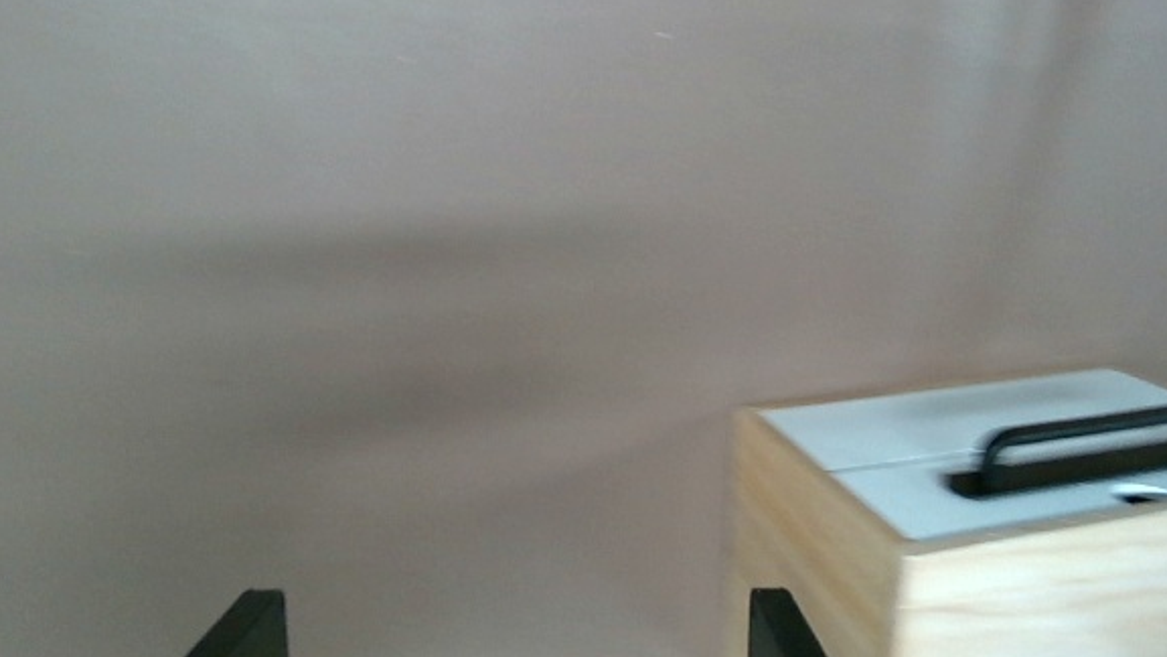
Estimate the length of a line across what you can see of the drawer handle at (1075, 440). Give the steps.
Physical span ~ 3.7 cm
Opposite edges: (1072, 417), (1082, 479)
Span in pixels = sqrt((1082 - 1072)**2 + (479 - 417)**2) = 63 px
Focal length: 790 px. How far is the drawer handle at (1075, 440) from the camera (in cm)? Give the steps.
Distance = focal length * physical span / span in pixels = 790 * 3.7 / 63 = 46.4 cm
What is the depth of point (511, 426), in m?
0.54
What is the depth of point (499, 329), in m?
0.52
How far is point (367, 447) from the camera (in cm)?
52.0
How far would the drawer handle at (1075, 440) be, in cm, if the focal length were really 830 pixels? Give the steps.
Distance = focal length * physical span / span in pixels = 830 * 3.7 / 63 = 48.7 cm
